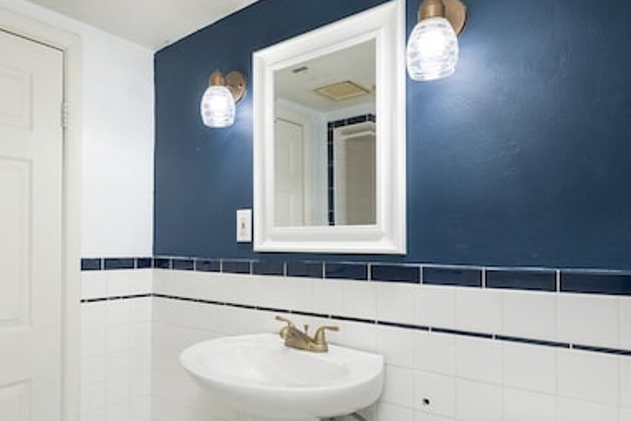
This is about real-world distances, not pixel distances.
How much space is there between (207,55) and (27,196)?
3.03 feet

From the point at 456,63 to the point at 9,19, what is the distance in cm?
154

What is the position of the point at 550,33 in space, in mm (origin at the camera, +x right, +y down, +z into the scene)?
(562, -425, 1171)

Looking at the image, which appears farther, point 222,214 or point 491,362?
point 222,214

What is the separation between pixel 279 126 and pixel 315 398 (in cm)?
97

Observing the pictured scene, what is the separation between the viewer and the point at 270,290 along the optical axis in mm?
1567

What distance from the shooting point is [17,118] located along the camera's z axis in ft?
4.92

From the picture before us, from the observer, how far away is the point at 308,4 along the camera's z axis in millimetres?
1570

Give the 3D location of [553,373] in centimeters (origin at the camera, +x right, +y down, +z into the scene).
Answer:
(57, 40, 110)

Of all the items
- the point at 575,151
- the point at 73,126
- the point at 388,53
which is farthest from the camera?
the point at 73,126

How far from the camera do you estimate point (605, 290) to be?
3.50ft

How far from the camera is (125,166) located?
186 cm

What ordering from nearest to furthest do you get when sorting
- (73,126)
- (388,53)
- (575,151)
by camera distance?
(575,151)
(388,53)
(73,126)

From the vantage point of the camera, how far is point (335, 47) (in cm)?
148

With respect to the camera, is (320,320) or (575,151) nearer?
(575,151)

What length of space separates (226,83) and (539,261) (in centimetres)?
126

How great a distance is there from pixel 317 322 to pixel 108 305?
937 millimetres

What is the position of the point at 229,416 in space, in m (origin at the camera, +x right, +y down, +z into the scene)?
(-0.35, 0.82, 1.62)

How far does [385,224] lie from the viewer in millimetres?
1331

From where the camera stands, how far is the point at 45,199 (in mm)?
1559

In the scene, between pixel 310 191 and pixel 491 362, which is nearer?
pixel 491 362

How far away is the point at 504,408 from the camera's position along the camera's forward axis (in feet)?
3.77

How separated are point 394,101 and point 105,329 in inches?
56.9
